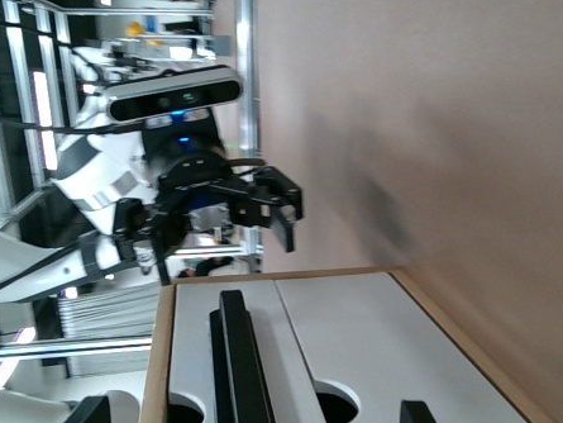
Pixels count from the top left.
The camera sees the handle @ (244,421) at a depth of 19.4 centimetres.
In terms of distance to the camera, between the surface at (410,32) and the surface at (292,362) the larger belongs to the surface at (410,32).
In the comparison between the surface at (351,141) and the surface at (544,105), the closer to the camera is the surface at (544,105).
As far as I can tell, the surface at (518,76) is 26.1 centimetres from the camera.
The distance of the surface at (410,32) from the surface at (292,362) is about 27.1 centimetres.
For the surface at (423,212) versus the surface at (335,369), the deeper object is the surface at (423,212).
